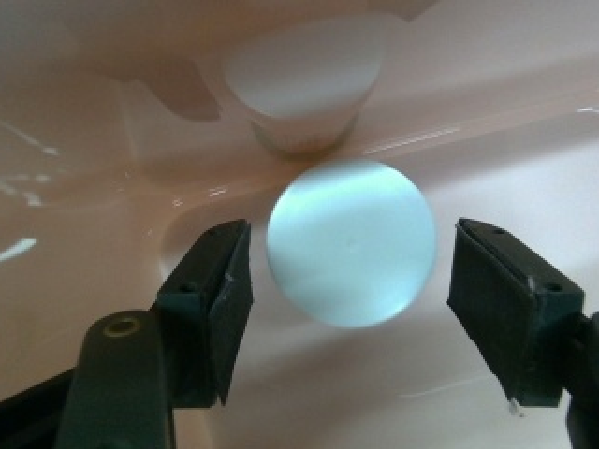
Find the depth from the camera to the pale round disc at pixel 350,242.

The pale round disc at pixel 350,242 appears at a camera distance of 3.8 in.

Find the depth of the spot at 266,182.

The spot at 266,182 appears at a camera distance of 5.9 in.

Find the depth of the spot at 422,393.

The spot at 422,393 appears at a camera distance of 6.1 in.

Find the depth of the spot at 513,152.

The spot at 513,152 appears at a camera distance of 5.9 in.

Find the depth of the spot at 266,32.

The spot at 266,32 appears at a camera distance of 5.7 in.

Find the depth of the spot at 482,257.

The spot at 482,257 appears at a camera distance of 3.5 in.

